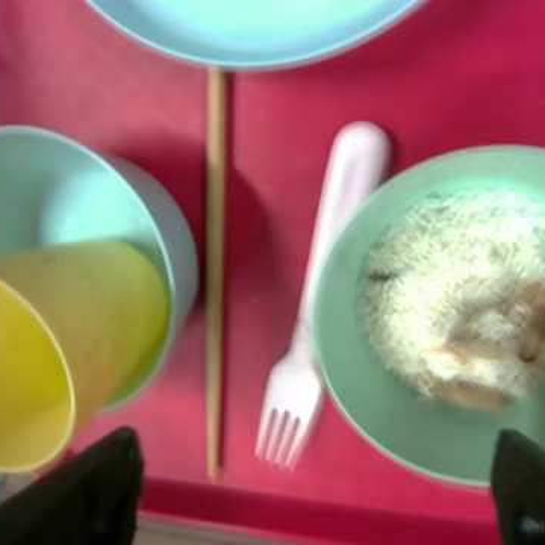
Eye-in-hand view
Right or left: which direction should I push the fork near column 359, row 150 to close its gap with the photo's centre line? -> Left
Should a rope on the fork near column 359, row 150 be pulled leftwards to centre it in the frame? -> Yes
